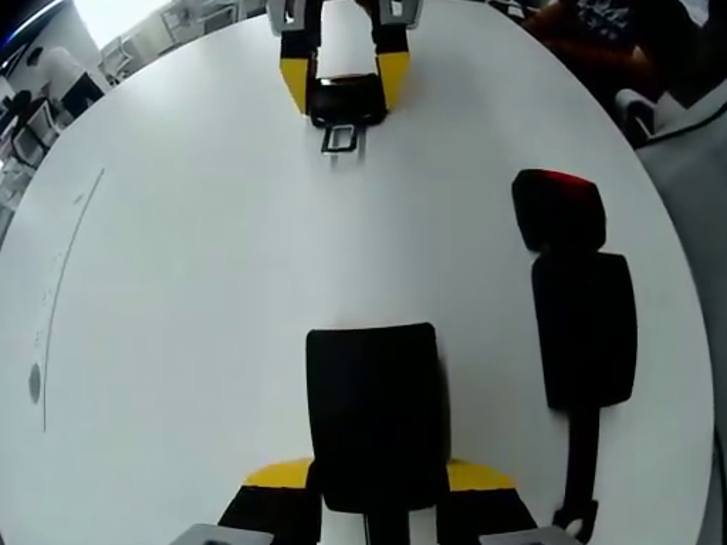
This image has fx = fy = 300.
Depth ordering question: the spot at (594, 176) in front of the spot at (561, 406) relative to the camera? Write 1 for yes and 0 for no.
0
Depth ordering question: the spot at (499, 371) in front of the spot at (429, 259) relative to the camera? Write 1 for yes and 0 for no.
1
Depth ordering question: the spot at (463, 165) in front of the spot at (348, 534) relative to the camera? Write 1 for yes and 0 for no.
0
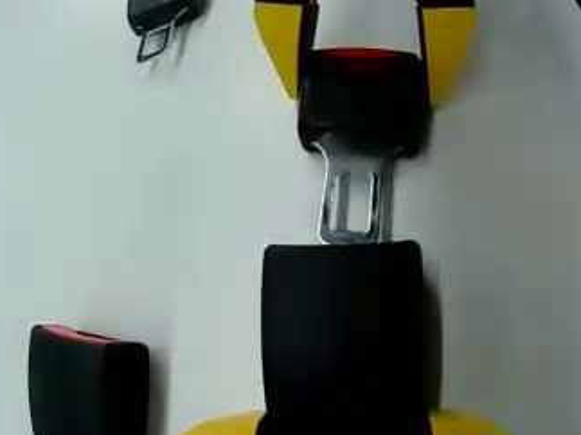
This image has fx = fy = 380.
Depth ordering question: the spot at (198, 159) in front of the spot at (576, 200) relative to the camera? Write 1 for yes and 0 for no.
0
Depth ordering question: the spot at (214, 234) in front of the spot at (578, 360) relative to the camera? Write 1 for yes and 0 for no.
0
